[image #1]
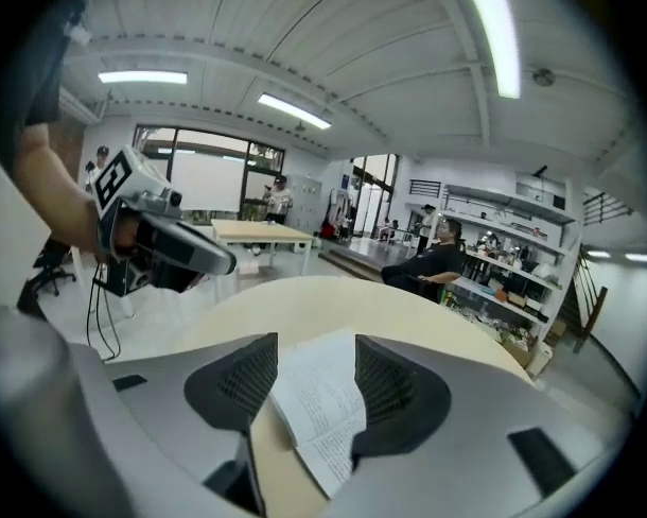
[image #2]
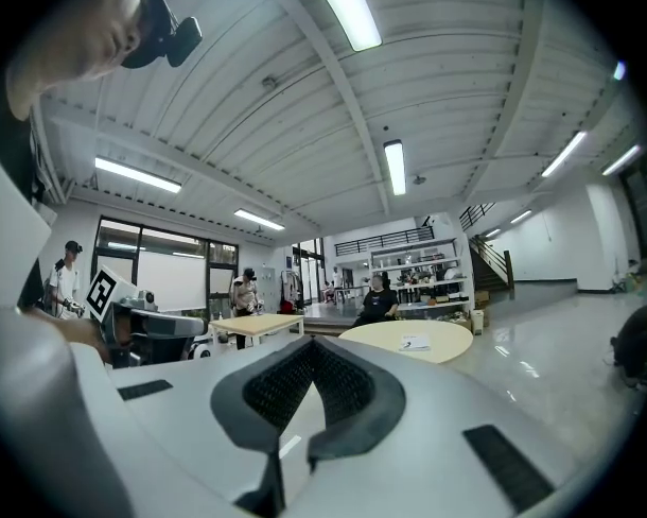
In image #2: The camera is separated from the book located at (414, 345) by eighty-three centimetres.
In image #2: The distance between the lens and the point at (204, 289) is three hundred thirty-four centimetres.
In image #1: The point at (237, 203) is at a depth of three hundred forty-four centimetres.
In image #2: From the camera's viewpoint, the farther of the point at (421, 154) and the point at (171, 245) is the point at (171, 245).
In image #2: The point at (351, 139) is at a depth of one hundred sixty-five centimetres.
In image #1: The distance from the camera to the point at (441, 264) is one hundred thirty-six centimetres.
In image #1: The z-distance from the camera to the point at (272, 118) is two hundred forty-eight centimetres.
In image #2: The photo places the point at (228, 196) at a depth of two hundred forty-eight centimetres.
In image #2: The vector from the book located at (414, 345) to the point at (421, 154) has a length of two hundred forty-four centimetres.
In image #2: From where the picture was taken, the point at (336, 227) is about four hundred thirty-three centimetres away.
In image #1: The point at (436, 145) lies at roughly two hundred twelve centimetres from the camera.
